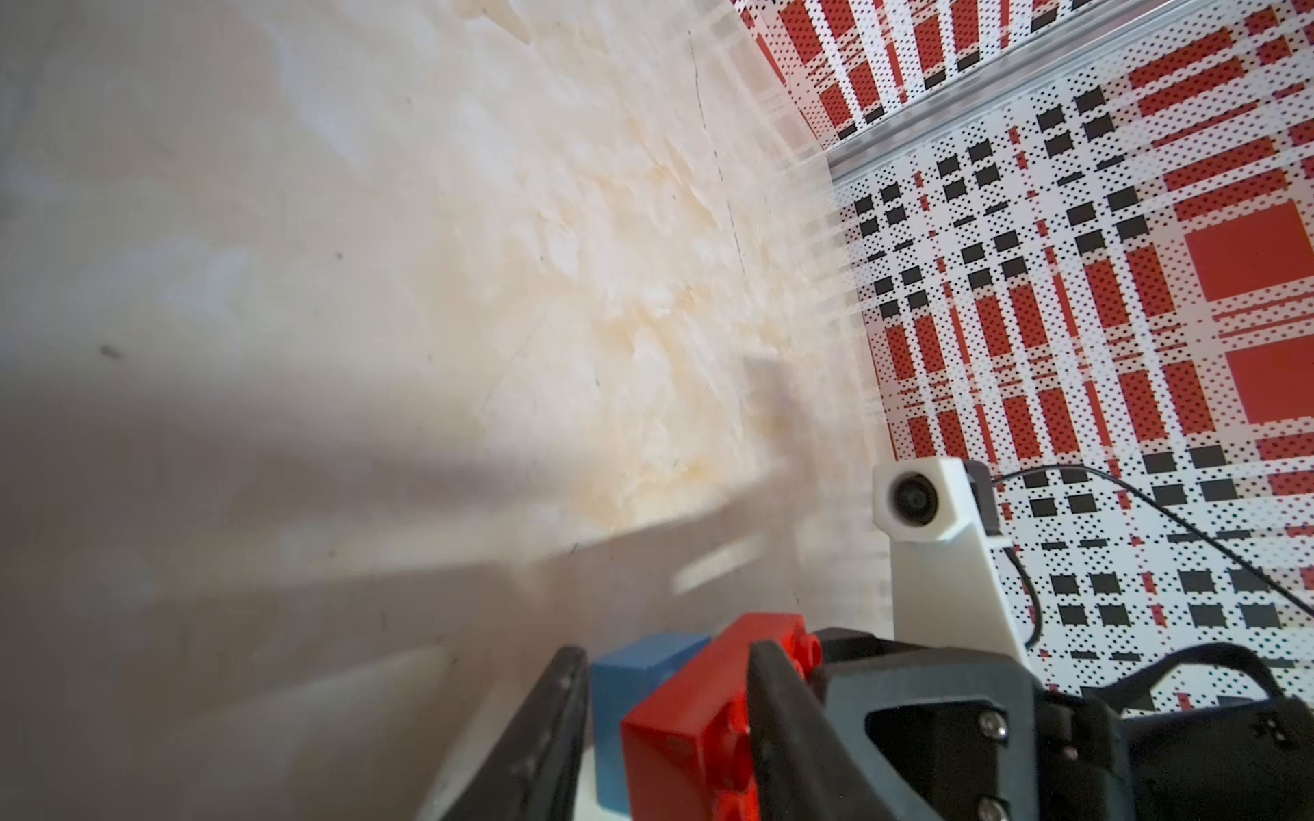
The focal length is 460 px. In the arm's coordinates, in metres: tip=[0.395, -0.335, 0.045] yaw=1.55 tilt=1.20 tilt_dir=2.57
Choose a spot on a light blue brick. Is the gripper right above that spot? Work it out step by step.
Light blue brick: pixel (640, 665)
Going straight down, the gripper lands at: (554, 663)
Offset right in the picture ≈ 0.018 m
Offset up in the picture ≈ -0.001 m
Picture right, in the arm's axes = (cos(yaw), sin(yaw)) = (cos(1.55), sin(1.55)) = (0.021, 1.000)
Picture up, in the arm's axes = (-sin(yaw), cos(yaw)) = (-1.000, 0.021)
Move = offset right · picture right + offset up · picture up = 0.018 · (0.021, 1.000) + (-0.001) · (-1.000, 0.021) = (0.001, 0.018) m
Goal = tip + move = (0.395, -0.335) + (0.001, 0.018) = (0.396, -0.317) m
Length of the move = √(0.001² + 0.018²) = 0.018 m
Lined up (within 0.02 m)? 0.018 < 0.02, so yes
